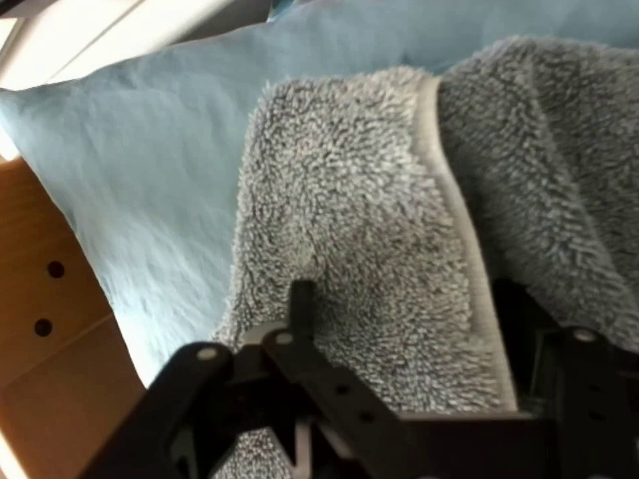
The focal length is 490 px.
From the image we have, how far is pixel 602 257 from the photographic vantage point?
132 mm

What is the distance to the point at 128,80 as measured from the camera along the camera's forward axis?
0.719ft

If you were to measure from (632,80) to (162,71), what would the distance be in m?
0.177

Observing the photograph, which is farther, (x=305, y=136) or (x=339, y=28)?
(x=339, y=28)

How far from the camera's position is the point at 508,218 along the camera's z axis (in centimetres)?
13.9

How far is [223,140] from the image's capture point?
0.205m

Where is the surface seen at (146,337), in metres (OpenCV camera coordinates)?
(-0.095, 0.054, 0.267)

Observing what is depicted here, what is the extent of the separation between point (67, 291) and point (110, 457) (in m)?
0.309

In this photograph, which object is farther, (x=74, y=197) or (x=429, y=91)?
(x=74, y=197)

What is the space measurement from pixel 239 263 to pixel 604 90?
0.117m

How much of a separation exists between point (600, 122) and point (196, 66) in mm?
155

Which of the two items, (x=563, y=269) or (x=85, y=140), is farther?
(x=85, y=140)

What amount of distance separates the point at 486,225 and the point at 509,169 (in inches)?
0.72

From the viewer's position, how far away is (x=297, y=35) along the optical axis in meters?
0.200

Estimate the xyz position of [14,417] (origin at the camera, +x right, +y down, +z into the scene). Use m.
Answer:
(-0.209, 0.122, 0.332)

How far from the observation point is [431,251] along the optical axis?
0.136 m

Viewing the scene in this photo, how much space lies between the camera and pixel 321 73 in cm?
19.3

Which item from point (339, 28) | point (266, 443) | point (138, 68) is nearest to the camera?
point (266, 443)

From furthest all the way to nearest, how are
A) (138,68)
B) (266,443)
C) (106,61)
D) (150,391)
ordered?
(106,61), (138,68), (266,443), (150,391)

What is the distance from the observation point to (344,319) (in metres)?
0.147

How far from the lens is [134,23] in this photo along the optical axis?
0.276 metres

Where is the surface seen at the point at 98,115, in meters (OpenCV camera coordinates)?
(-0.100, -0.056, 0.221)
